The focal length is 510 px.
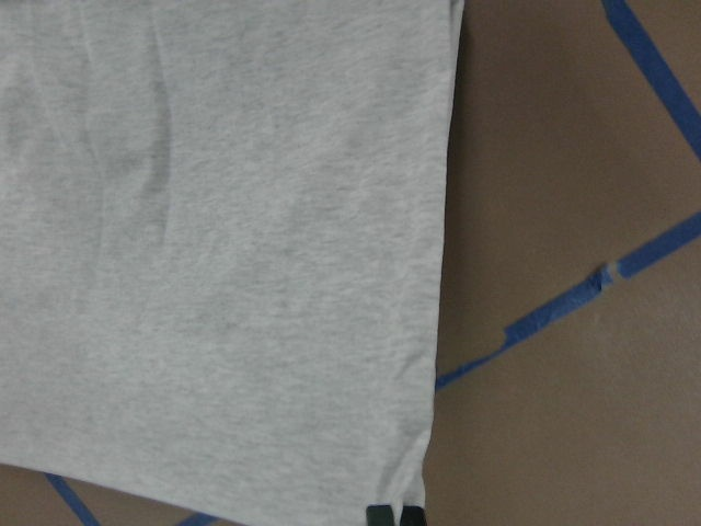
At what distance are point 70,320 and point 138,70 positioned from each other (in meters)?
0.142

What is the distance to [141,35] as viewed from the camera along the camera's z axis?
0.834 feet

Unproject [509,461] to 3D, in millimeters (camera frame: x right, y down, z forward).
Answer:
(80, 102, 258)

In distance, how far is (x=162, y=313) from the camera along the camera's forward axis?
27.2 centimetres

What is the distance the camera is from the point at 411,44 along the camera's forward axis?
9.16 inches

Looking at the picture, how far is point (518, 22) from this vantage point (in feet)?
0.744

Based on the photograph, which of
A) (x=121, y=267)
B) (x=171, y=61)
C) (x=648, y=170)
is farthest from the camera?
(x=121, y=267)

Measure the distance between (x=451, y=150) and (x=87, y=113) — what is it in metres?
0.189

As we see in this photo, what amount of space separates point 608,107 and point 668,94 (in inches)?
0.99

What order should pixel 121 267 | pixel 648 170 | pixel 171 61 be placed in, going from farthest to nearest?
1. pixel 121 267
2. pixel 171 61
3. pixel 648 170

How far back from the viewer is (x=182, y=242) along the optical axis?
265 millimetres

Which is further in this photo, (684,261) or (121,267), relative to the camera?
(121,267)

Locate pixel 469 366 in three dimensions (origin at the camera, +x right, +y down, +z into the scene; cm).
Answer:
(5.9, 5.3, 25.4)

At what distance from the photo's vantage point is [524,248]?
241 mm

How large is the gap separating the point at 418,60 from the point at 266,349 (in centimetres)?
15.7

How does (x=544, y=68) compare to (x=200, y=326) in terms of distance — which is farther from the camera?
(x=200, y=326)

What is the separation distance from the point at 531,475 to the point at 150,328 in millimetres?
214

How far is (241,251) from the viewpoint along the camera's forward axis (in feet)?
0.845

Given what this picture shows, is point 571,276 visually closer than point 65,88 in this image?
Yes

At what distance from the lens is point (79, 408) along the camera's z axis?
0.286 meters

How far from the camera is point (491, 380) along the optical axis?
253 mm

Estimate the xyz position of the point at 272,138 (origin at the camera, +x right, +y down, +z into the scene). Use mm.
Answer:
(-39, -61, 250)

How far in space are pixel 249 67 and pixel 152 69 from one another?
5.1 centimetres
